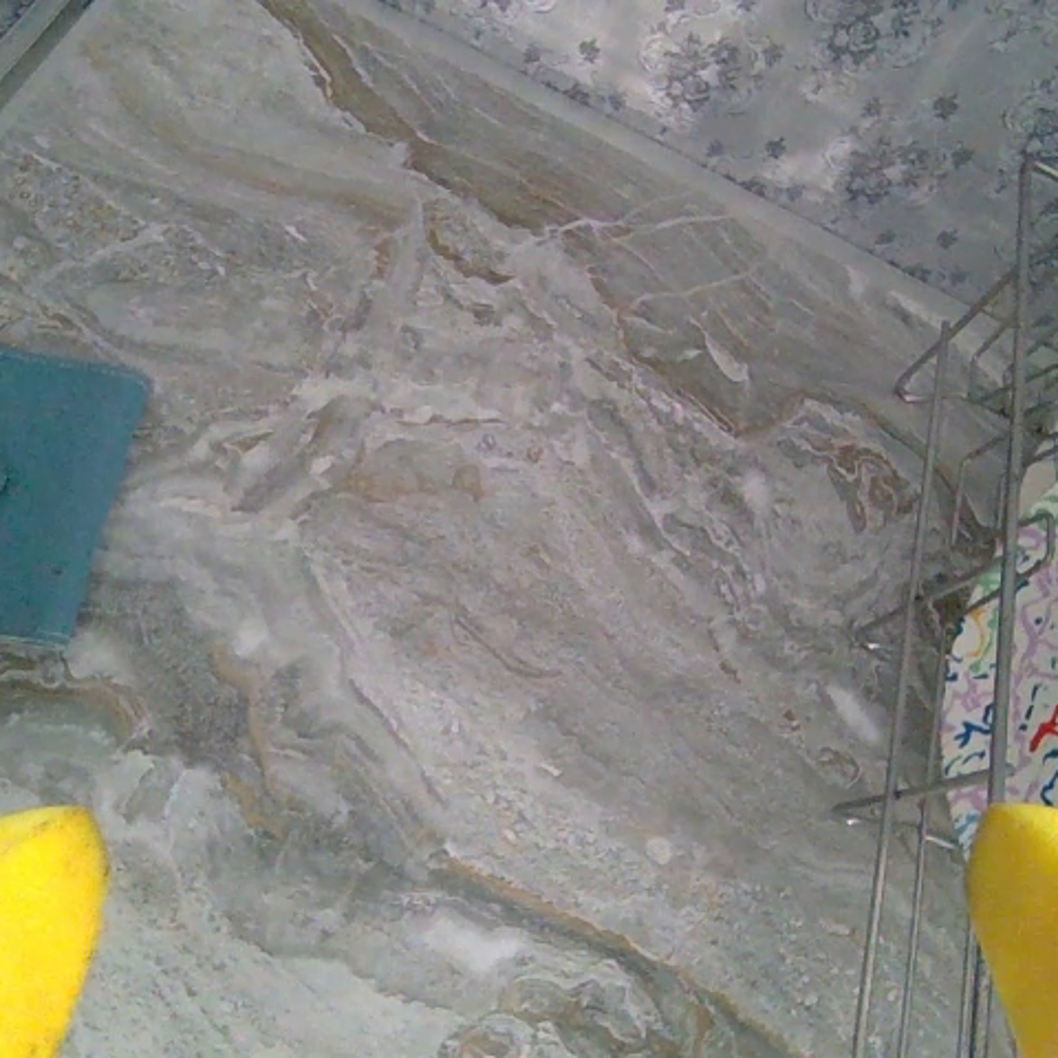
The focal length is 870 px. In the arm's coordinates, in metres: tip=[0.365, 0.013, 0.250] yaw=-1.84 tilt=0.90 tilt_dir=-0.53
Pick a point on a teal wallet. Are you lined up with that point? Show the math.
Teal wallet: at (7, 441)
Going straight down, the gripper lands at: (324, 891)
Offset right in the image ≈ -0.125 m
Offset up in the image ≈ 0.143 m
Image right, in the arm's axes = (cos(yaw), sin(yaw)) = (cos(-1.84), sin(-1.84)) = (-0.266, -0.964)
Image up, in the arm's axes = (-sin(yaw), cos(yaw)) = (0.964, -0.266)
Move = offset right * image right + offset up * image up = -0.125 * (-0.266, -0.964) + 0.143 * (0.964, -0.266) = (0.171, 0.082) m
Target = tip + move = (0.365, 0.013) + (0.171, 0.082) = (0.536, 0.095) m
Length of the move = sqrt(0.171^2 + 0.082^2) = 0.190 m
Lined up (within 0.02 m)? 0.190 >= 0.02, so no
